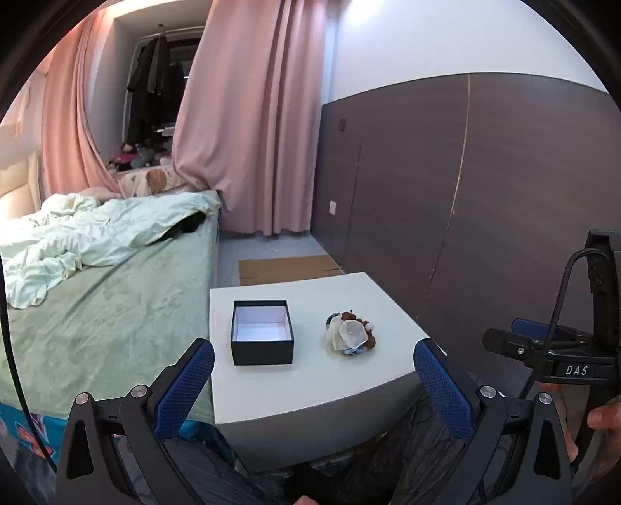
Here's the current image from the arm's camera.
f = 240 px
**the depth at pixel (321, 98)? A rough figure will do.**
1.63m

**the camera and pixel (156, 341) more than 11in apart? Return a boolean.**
true

